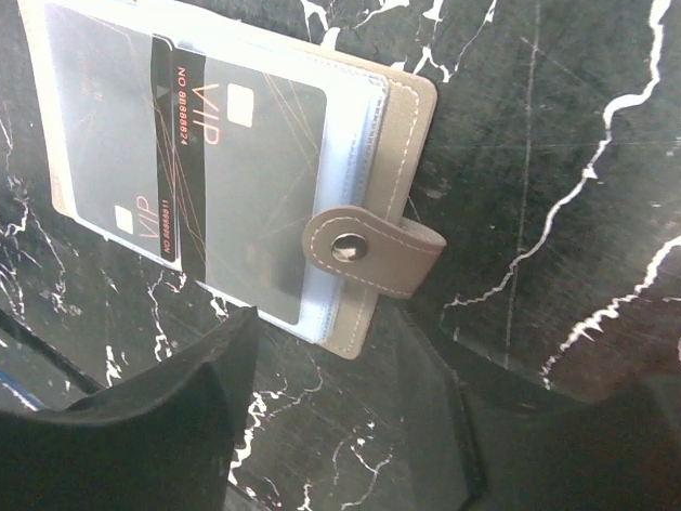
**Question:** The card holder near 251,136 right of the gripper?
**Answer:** No.

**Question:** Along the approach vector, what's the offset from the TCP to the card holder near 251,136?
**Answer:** Roughly 1.5 inches.

